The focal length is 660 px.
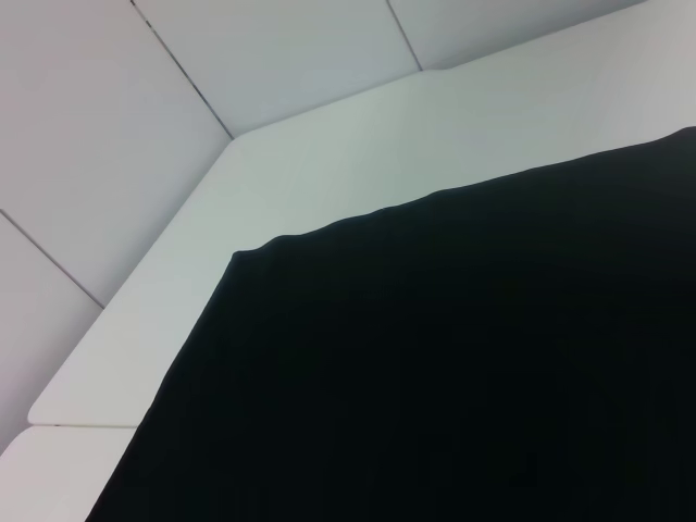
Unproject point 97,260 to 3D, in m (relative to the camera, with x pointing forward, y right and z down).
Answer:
(0.951, -0.369, -0.003)

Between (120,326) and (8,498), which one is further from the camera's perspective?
(120,326)

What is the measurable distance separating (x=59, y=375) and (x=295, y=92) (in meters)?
0.537

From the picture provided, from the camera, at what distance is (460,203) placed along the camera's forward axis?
0.640 m

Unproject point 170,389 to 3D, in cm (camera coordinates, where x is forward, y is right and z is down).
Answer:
(67.4, -18.8, 13.0)

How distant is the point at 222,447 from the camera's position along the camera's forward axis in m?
0.565

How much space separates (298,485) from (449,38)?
2.048 feet

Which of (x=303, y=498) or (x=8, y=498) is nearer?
(x=303, y=498)

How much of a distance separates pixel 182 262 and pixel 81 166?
0.677 feet

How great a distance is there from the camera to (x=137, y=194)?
1012 mm

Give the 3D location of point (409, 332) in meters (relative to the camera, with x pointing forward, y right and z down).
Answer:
(0.545, 0.045, 0.058)

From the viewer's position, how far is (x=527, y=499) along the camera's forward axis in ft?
1.267

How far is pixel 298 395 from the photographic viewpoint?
561 mm

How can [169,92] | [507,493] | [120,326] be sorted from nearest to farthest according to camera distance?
[507,493], [120,326], [169,92]

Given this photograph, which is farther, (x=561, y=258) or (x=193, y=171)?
(x=193, y=171)

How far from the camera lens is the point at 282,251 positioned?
759mm

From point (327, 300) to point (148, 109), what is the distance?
56.3 cm

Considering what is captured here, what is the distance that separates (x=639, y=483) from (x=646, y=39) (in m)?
0.500

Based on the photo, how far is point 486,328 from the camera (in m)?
0.501

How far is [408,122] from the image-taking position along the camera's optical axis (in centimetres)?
84.2

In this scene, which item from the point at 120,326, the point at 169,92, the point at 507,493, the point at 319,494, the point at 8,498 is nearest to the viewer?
the point at 507,493

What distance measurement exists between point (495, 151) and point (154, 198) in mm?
581

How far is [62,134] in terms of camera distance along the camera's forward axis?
920 millimetres
